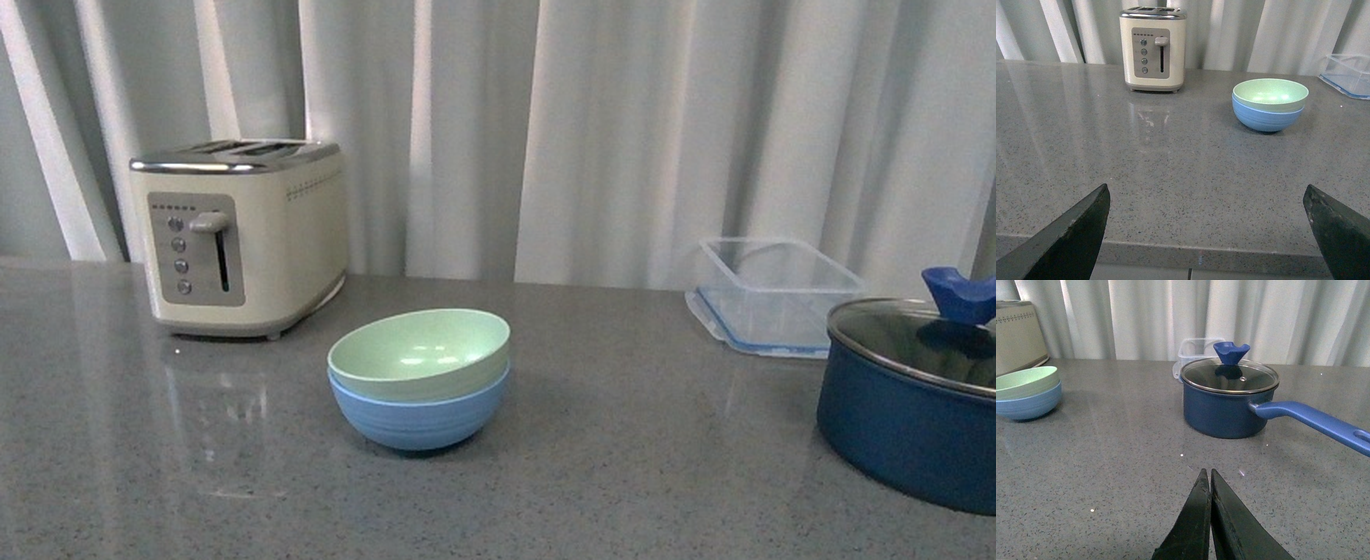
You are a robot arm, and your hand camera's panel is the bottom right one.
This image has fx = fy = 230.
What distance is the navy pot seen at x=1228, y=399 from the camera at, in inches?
about 13.5 in
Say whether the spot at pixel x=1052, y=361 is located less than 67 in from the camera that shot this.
yes
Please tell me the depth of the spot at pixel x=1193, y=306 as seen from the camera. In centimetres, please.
about 69.2 cm
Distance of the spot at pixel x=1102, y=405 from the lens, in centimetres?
about 49.6 cm
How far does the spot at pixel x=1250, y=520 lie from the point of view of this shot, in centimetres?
about 6.9 cm
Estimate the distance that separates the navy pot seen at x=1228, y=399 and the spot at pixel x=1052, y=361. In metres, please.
about 0.695 m
